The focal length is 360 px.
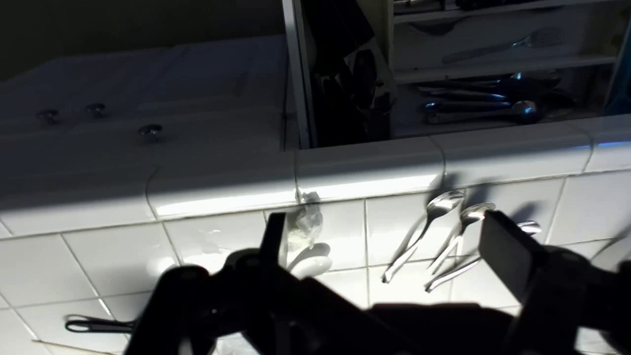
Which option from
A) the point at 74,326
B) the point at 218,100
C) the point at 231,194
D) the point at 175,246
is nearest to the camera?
the point at 231,194

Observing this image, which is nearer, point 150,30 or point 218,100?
point 218,100

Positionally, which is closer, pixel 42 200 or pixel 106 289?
pixel 42 200

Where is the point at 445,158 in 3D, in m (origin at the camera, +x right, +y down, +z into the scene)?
(0.133, -0.023, 0.377)

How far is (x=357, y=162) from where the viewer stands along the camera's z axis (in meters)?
0.379

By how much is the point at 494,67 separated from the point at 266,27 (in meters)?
0.801

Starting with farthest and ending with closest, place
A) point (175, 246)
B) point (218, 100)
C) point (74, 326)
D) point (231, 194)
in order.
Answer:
point (218, 100)
point (74, 326)
point (175, 246)
point (231, 194)

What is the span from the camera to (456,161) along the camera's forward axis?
0.377 m

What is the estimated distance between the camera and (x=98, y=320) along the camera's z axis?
0.476 m

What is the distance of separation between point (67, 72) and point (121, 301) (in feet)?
2.385

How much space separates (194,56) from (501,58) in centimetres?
74.3

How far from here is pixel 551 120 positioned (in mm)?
505

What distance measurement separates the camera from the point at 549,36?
18.50 inches

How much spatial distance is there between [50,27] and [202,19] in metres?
0.455

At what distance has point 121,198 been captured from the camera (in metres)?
0.379

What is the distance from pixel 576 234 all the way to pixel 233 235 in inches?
16.40

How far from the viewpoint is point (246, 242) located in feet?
1.373

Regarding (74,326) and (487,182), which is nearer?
(487,182)

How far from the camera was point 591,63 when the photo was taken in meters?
0.465

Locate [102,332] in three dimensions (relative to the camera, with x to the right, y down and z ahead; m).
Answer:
(-0.286, 0.202, 0.480)

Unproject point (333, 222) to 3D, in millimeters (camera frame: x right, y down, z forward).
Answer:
(17, 48, 409)

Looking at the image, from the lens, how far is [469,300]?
498 millimetres

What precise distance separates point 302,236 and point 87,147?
335 millimetres
